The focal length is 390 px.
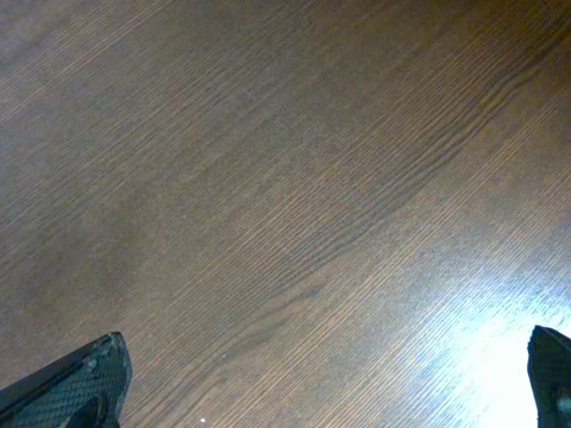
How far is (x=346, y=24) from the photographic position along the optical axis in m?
0.349

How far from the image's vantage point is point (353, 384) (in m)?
0.284

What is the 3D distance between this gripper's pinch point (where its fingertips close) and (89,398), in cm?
4.8

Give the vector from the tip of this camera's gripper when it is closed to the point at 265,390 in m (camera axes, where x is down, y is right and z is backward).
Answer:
(0.095, -0.021, -0.190)

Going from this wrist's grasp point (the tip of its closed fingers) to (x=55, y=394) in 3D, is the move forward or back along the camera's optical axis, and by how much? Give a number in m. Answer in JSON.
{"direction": "back", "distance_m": 0.023}

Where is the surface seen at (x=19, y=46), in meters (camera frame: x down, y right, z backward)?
(-0.145, -0.229, -0.349)

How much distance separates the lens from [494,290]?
29.6cm

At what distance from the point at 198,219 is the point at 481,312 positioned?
0.773 ft

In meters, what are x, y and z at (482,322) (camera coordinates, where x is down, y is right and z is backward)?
(0.085, 0.154, -0.291)

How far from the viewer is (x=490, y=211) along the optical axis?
0.309 metres

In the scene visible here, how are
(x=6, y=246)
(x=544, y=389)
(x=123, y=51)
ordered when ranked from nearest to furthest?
(x=544, y=389) < (x=6, y=246) < (x=123, y=51)

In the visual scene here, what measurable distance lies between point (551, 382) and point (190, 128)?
12.08 inches

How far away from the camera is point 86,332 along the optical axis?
0.296 metres

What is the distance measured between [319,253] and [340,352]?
7.6 centimetres

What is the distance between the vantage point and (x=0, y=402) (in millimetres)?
66

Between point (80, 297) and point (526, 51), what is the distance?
43.7cm

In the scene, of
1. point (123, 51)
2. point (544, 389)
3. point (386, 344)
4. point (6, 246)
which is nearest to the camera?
point (544, 389)

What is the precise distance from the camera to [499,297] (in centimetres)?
29.4

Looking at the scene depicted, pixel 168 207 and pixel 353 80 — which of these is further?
pixel 353 80

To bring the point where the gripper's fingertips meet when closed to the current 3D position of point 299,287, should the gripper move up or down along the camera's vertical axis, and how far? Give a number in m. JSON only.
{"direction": "down", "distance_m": 0.022}

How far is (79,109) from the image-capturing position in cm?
33.5

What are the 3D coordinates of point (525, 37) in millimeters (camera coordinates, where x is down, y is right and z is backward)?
(-166, 226, -344)

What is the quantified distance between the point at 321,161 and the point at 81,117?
0.204m

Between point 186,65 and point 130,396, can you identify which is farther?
point 186,65

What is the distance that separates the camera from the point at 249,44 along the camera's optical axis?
0.346 m

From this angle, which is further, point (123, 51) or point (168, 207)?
point (123, 51)

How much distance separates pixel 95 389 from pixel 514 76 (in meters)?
0.390
